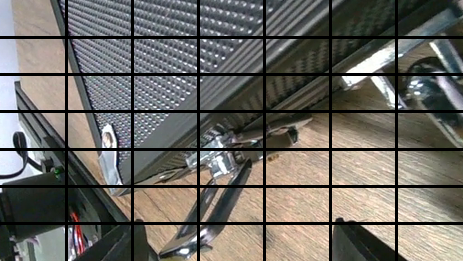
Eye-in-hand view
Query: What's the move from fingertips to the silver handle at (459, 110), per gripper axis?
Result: Go 4.7 cm to the right, 4.0 cm up and 0.1 cm back.
